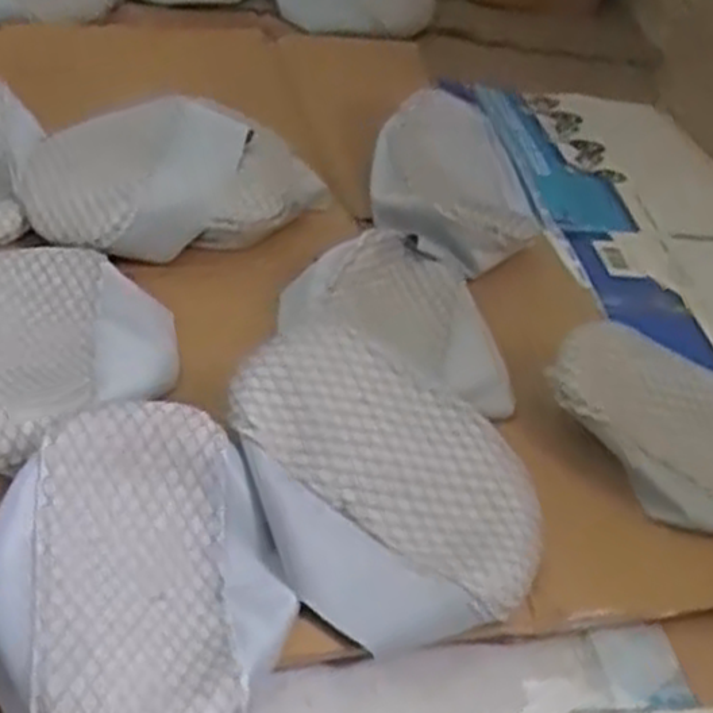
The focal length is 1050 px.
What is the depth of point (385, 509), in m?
0.851
